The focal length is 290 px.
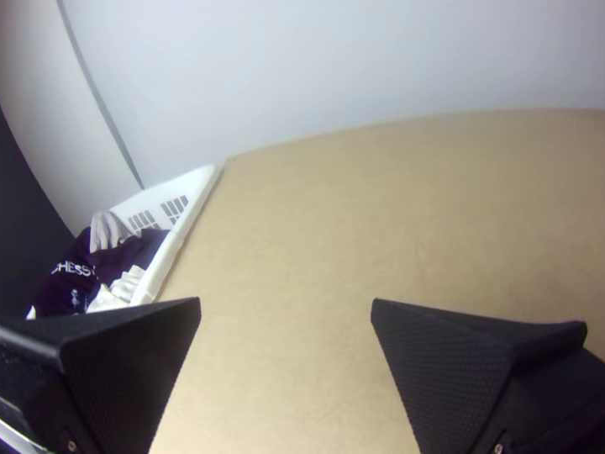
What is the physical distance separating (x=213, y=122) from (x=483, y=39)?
70.3 cm

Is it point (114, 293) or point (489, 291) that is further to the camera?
point (114, 293)

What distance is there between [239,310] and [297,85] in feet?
1.74

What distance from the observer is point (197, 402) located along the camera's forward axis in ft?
0.62

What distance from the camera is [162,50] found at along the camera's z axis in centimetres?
55.4

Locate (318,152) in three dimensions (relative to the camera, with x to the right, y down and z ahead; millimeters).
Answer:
(29, -128, 489)

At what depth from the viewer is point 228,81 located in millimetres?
606

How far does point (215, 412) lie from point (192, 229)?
0.910 ft

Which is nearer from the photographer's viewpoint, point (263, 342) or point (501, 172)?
point (263, 342)

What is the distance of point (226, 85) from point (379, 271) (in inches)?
22.67

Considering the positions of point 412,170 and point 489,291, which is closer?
point 489,291

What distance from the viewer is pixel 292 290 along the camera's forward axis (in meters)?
0.26

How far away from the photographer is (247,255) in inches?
12.60

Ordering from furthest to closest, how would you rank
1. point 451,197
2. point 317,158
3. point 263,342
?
point 317,158 > point 451,197 > point 263,342

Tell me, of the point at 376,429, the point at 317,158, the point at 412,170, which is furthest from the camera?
the point at 317,158

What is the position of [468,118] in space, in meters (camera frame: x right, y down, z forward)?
(0.323, -0.208, 0.467)

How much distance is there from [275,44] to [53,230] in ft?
3.72

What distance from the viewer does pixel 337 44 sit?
535 millimetres

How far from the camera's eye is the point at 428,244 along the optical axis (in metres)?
0.26

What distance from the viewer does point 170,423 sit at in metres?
0.17

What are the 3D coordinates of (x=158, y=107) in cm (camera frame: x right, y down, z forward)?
(-37.6, -32.0, 65.2)

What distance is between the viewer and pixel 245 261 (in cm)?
31.1

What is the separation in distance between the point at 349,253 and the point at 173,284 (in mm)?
205
